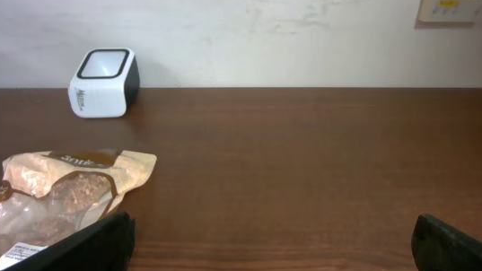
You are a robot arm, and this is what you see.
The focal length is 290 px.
[INFO] lateral move to align with the brown snack bag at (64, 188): 21.7 cm to the left
[INFO] the brown snack bag distance from lens: 29.9 cm
